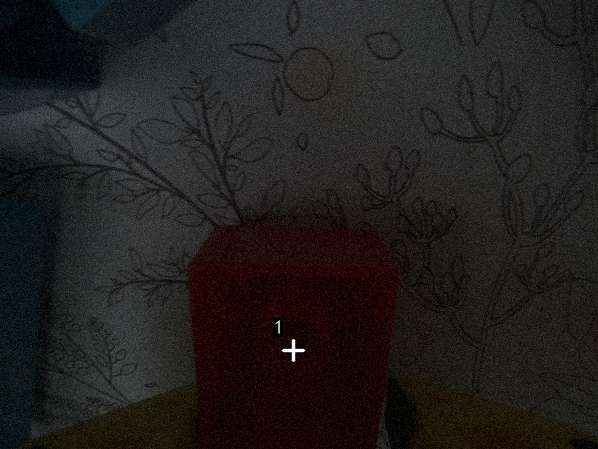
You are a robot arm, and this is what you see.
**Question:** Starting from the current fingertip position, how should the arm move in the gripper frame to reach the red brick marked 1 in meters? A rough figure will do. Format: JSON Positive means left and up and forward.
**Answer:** {"left_m": 0.00, "up_m": 0.03, "forward_m": -0.02}

